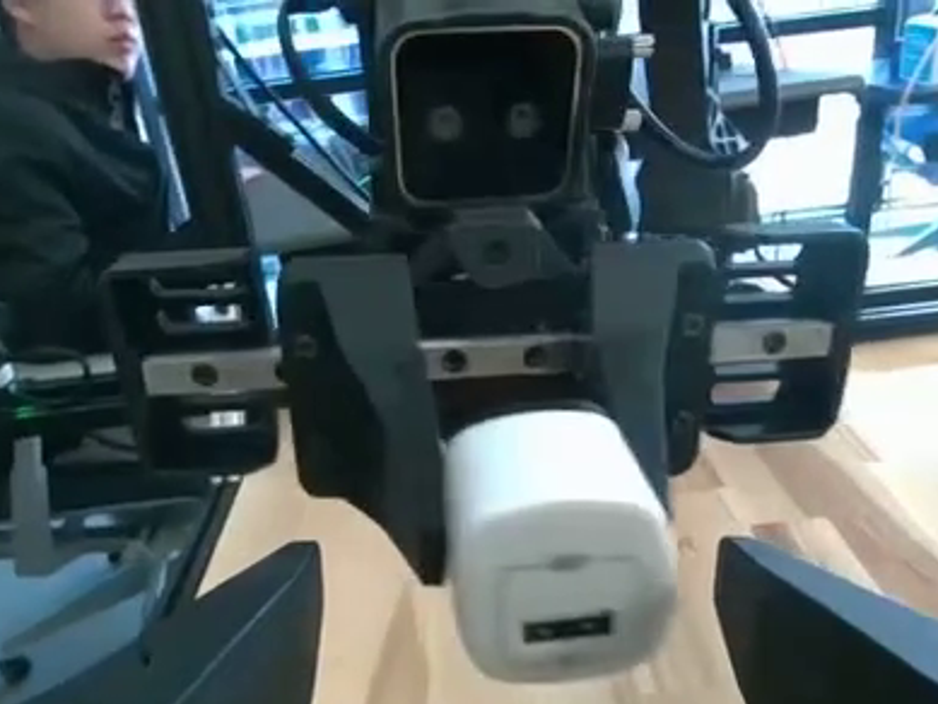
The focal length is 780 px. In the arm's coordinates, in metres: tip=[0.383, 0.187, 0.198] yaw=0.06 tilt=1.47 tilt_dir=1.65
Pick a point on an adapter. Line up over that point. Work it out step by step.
Adapter: at (555, 553)
Where the gripper would land: (537, 567)
Error right in the image ≈ 0.003 m
Error up in the image ≈ -0.006 m
Image right, in the arm's axes = (cos(yaw), sin(yaw)) = (cos(0.06), sin(0.06)) = (0.998, 0.060)
Image up, in the arm's axes = (-sin(yaw), cos(yaw)) = (-0.060, 0.998)
Move = error right · image right + error up · image up = 0.003 · (0.998, 0.060) + (-0.006) · (-0.060, 0.998) = (0.003, -0.006) m
New position = tip + move = (0.383, 0.187) + (0.003, -0.006) = (0.386, 0.181) m
Length of the move = √(0.003² + (-0.006)²) = 0.007 m
Already lined up (within 0.02 m)? 0.007 < 0.02, so yes
